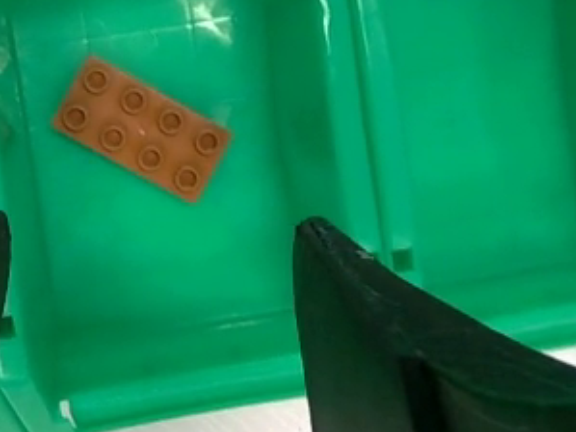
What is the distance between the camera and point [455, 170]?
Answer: 320 mm
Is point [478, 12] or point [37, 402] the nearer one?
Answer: point [37, 402]
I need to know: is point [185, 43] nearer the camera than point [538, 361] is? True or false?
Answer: false
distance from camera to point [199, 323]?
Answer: 302 mm
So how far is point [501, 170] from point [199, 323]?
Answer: 138 mm
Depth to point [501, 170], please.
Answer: 324 mm
